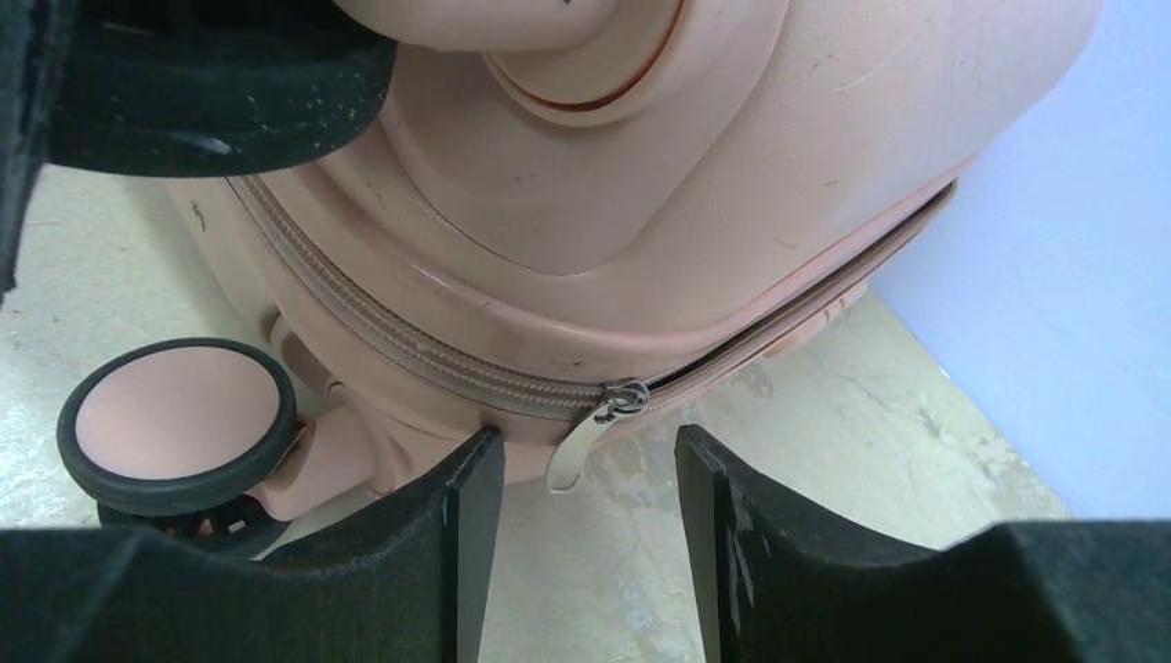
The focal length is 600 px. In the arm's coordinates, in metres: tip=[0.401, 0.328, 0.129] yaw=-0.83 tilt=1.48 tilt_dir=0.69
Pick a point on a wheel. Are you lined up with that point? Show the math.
Wheel: at (177, 424)
Spot straight below the gripper: (589, 446)
Gap right in the image ~ -0.095 m
Gap up in the image ~ 0.009 m
Image right, in the arm's axes = (cos(yaw), sin(yaw)) = (cos(-0.83), sin(-0.83)) = (0.675, -0.738)
Image up, in the arm's axes = (-sin(yaw), cos(yaw)) = (0.738, 0.675)
Move = gap right * image right + gap up * image up = -0.095 * (0.675, -0.738) + 0.009 * (0.738, 0.675) = (-0.057, 0.076) m
Target = tip + move = (0.401, 0.328) + (-0.057, 0.076) = (0.344, 0.404) m
Distance to move = sqrt((-0.057)**2 + 0.076**2) = 0.095 m
Lined up (within 0.02 m)? 0.095 >= 0.02, so no
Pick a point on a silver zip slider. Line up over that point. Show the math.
Silver zip slider: at (627, 394)
Spot straight below the gripper: (589, 446)
Gap right in the image ~ 0.002 m
Gap up in the image ~ 0.006 m
Image right, in the arm's axes = (cos(yaw), sin(yaw)) = (cos(-0.83), sin(-0.83)) = (0.675, -0.738)
Image up, in the arm's axes = (-sin(yaw), cos(yaw)) = (0.738, 0.675)
Move = gap right * image right + gap up * image up = 0.002 * (0.675, -0.738) + 0.006 * (0.738, 0.675) = (0.006, 0.003) m
Target = tip + move = (0.401, 0.328) + (0.006, 0.003) = (0.407, 0.331) m
Distance to move = sqrt(0.006**2 + 0.003**2) = 0.007 m
Already lined up (within 0.02 m)? 0.007 < 0.02, so yes
